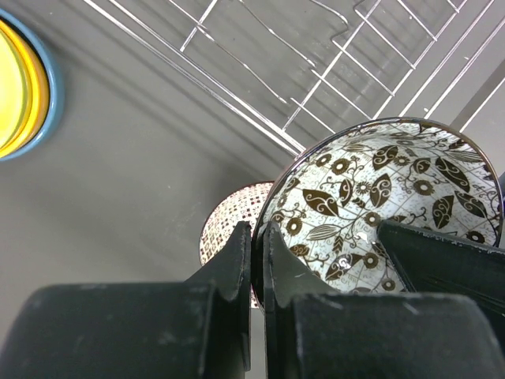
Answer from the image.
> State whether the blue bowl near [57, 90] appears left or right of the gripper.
left
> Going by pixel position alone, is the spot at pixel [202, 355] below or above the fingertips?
below
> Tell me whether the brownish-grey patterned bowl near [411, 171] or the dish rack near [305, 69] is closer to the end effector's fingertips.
the brownish-grey patterned bowl
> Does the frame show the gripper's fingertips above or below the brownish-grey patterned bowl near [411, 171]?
below
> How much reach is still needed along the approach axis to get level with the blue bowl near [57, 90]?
12.8cm
